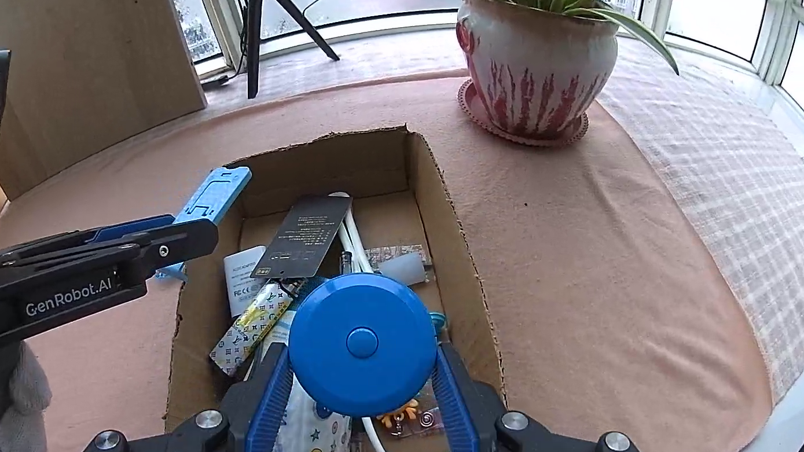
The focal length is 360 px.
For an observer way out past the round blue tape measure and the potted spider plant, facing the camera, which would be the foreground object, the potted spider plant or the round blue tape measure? the potted spider plant
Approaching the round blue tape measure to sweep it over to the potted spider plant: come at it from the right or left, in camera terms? left
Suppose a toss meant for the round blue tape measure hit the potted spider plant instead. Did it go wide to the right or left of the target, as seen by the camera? right
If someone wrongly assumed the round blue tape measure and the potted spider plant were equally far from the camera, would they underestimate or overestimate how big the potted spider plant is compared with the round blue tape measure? underestimate
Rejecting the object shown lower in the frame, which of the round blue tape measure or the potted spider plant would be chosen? the potted spider plant
